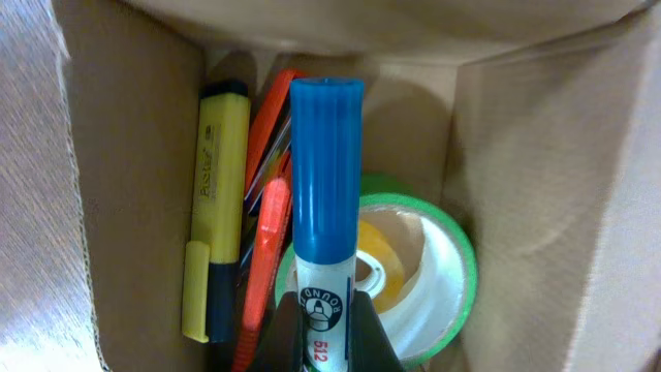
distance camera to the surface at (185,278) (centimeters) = 14.8
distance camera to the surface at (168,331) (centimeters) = 13.9
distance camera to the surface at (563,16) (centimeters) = 9.4
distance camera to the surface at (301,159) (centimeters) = 7.3
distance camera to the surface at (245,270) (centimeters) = 15.6
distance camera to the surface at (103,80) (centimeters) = 9.3
